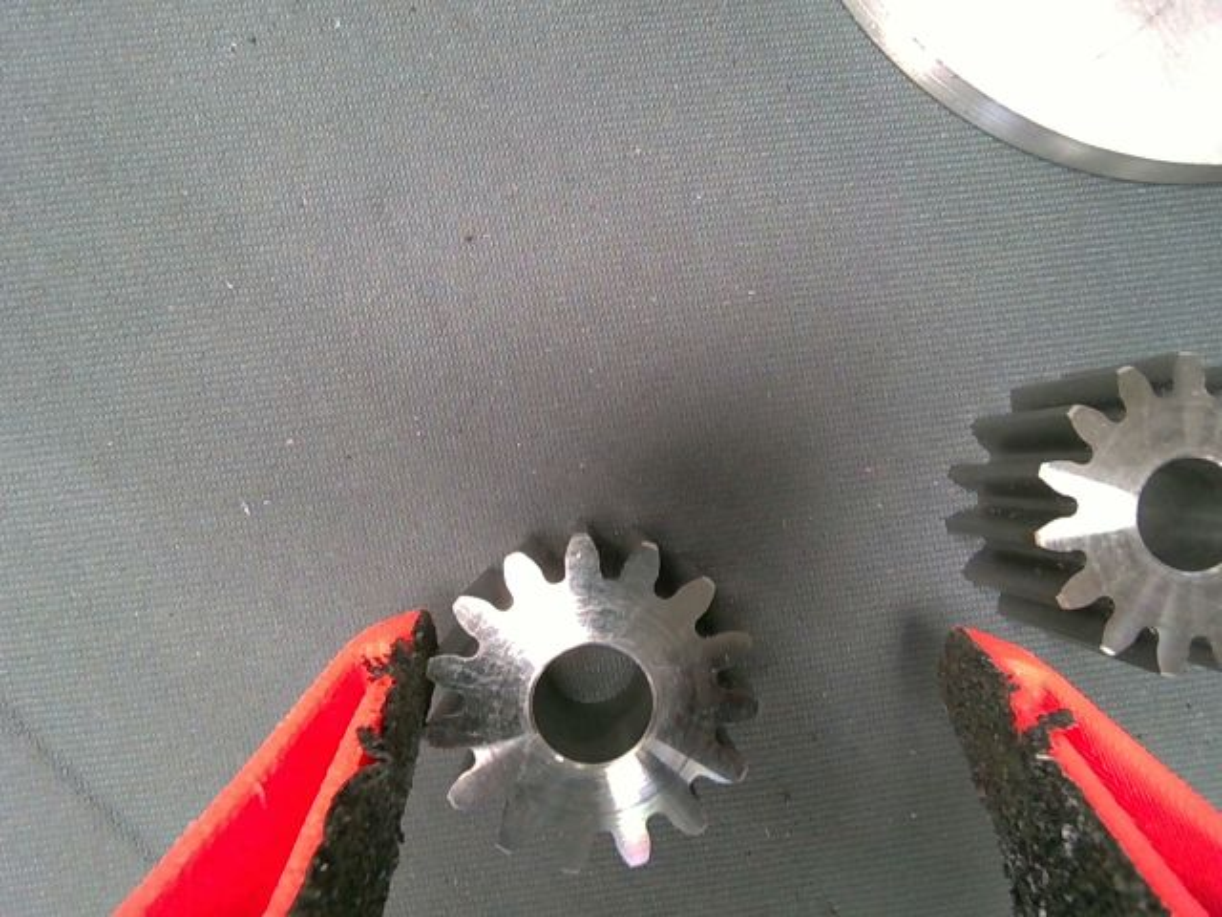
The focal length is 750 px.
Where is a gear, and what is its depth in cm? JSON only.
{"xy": [579, 772], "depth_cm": 9.1}
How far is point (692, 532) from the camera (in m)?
0.116
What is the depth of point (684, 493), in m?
0.116
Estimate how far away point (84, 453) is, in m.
0.112
